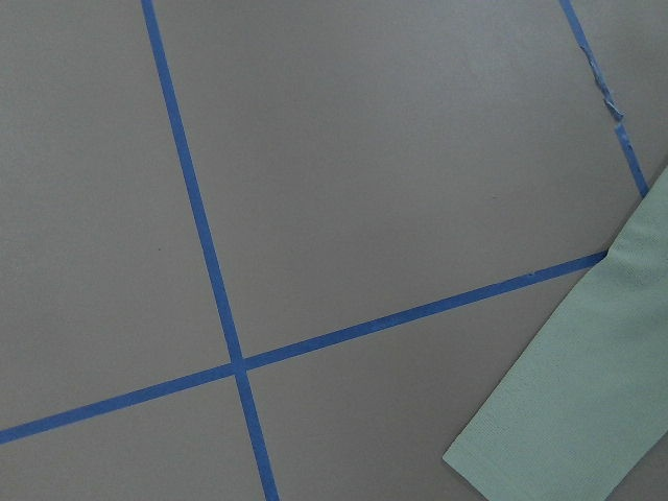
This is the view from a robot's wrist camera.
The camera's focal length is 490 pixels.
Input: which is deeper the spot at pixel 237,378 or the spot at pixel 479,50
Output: That's the spot at pixel 479,50.
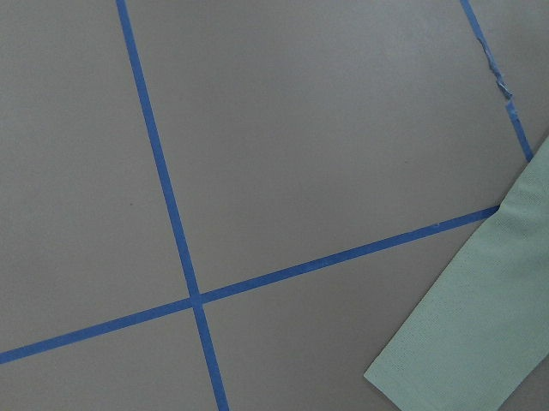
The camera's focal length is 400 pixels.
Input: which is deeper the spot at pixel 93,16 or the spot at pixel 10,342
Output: That's the spot at pixel 93,16.
